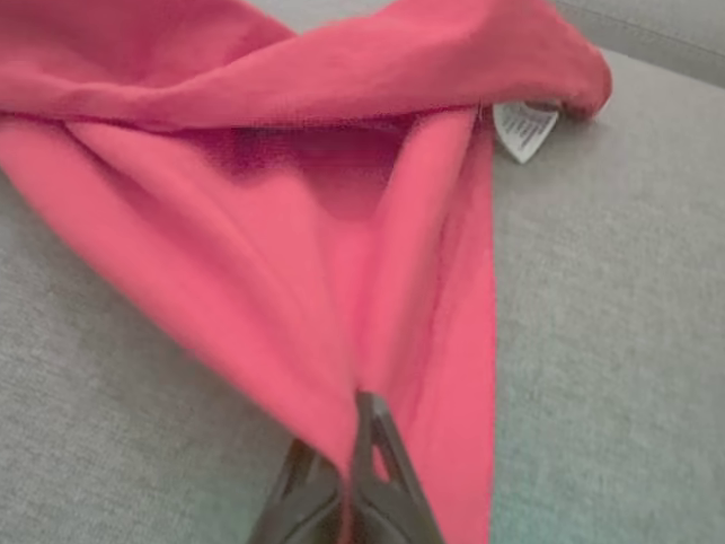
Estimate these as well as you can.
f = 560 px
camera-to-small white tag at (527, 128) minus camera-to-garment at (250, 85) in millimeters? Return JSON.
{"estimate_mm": 58}

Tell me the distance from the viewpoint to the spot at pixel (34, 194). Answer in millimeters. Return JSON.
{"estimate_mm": 152}

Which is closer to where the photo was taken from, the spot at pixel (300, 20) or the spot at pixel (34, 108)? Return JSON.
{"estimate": "spot at pixel (34, 108)"}

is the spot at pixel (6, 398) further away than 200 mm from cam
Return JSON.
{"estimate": false}

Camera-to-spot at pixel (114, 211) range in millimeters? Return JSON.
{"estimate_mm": 149}

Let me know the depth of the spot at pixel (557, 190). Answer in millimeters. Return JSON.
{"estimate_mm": 222}

